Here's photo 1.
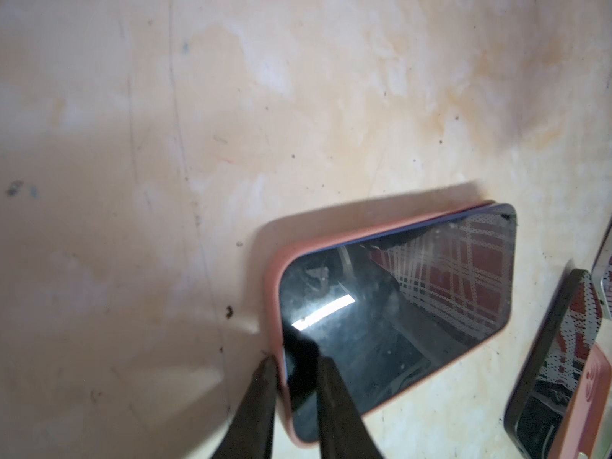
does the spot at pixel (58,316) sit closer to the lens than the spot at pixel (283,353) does yes
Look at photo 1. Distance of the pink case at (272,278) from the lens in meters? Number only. 0.086
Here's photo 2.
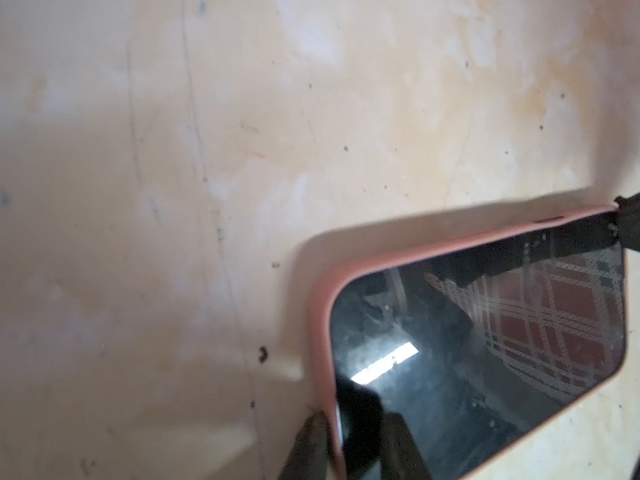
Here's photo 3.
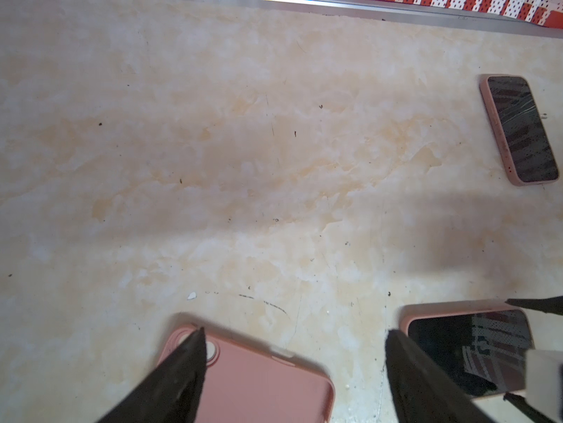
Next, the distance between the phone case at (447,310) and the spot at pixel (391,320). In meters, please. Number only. 0.066
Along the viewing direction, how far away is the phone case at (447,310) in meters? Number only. 0.243
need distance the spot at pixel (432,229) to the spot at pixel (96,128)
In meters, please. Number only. 0.366
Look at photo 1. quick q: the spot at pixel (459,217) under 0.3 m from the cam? yes
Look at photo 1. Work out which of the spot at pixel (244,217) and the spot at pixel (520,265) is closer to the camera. spot at pixel (244,217)
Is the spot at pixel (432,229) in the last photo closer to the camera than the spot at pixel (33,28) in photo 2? no
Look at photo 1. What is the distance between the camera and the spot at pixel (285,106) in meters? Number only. 0.094
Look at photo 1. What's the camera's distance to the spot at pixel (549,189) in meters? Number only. 0.207
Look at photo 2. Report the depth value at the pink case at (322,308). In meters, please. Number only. 0.088
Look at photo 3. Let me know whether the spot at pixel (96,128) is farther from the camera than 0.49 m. no
